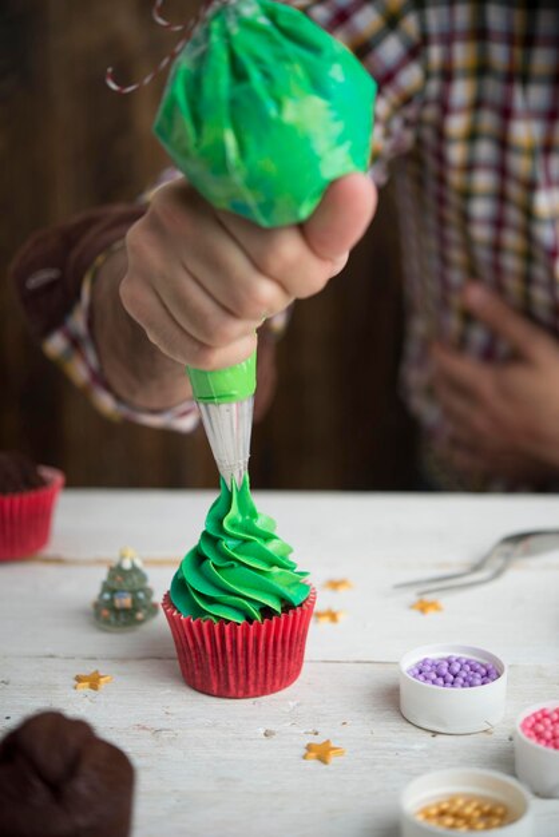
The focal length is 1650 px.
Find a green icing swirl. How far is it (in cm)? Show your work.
Position in the image: (237, 564)
Opposite edges: (225, 618), (248, 477)
Span in the image = √((248 - 225)² + (618 - 477)²) = 143 px
Actual span ≈ 6.4 cm
Distance from the camera = focal length · actual span / span in the image = 1650 · 6.4 / 143 = 73.8 cm
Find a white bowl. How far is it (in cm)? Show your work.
Position in the image: (470, 788)
Opposite edges: (400, 800), (530, 802)
Span in the image = √((530 - 400)² + (802 - 800)²) = 130 px
Actual span ≈ 4.9 cm
Distance from the camera = focal length · actual span / span in the image = 1650 · 4.9 / 130 = 62.2 cm
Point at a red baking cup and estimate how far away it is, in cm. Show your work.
Position in the image: (241, 651)
Opposite edges: (177, 654), (304, 647)
Span in the image = √((304 - 177)² + (654 - 647)²) = 127 px
Actual span ≈ 5.6 cm
Distance from the camera = focal length · actual span / span in the image = 1650 · 5.6 / 127 = 72.8 cm
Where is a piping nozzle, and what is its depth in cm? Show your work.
Position in the image: (228, 415)
Opposite edges: (224, 369), (230, 487)
Span in the image = √((230 - 224)² + (487 - 369)²) = 118 px
Actual span ≈ 5.1 cm
Distance from the camera = focal length · actual span / span in the image = 1650 · 5.1 / 118 = 71.3 cm
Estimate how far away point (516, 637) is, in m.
0.783
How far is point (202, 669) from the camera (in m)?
0.732
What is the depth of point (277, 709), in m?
0.719
